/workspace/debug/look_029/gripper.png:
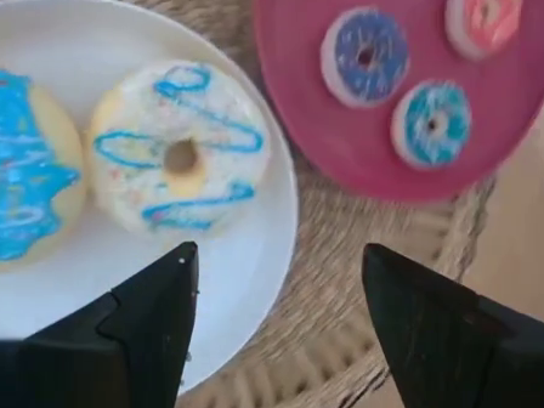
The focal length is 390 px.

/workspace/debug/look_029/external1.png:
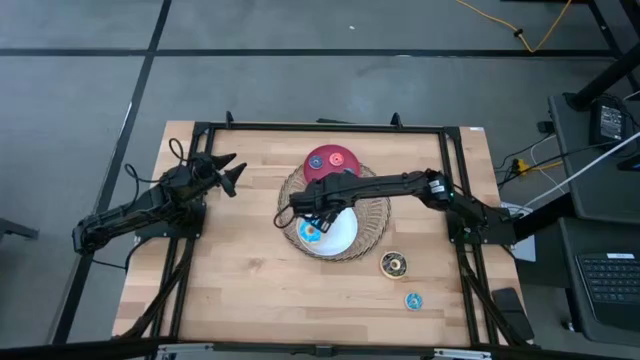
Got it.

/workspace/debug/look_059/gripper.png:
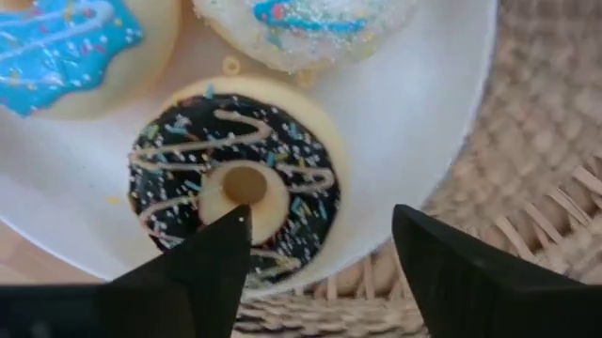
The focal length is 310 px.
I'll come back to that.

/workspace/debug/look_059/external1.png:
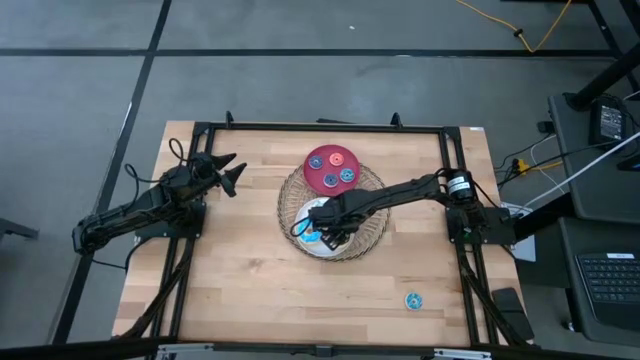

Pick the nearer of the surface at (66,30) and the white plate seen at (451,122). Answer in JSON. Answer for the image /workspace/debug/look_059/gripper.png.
{"result": "surface at (66,30)"}
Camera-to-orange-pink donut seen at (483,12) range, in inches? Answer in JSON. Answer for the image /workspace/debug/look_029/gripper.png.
{"result_in": 9.1}
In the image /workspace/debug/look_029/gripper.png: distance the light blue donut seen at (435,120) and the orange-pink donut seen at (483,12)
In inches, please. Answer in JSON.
{"result_in": 2.7}
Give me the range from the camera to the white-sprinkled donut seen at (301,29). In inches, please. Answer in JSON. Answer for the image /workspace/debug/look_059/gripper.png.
{"result_in": 3.6}
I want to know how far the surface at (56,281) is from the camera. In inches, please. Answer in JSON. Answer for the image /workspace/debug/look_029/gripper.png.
{"result_in": 7.2}
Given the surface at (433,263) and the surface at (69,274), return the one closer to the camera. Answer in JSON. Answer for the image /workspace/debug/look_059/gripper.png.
{"result": "surface at (433,263)"}
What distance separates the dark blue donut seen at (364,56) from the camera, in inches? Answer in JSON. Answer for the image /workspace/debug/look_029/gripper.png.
{"result_in": 8.1}
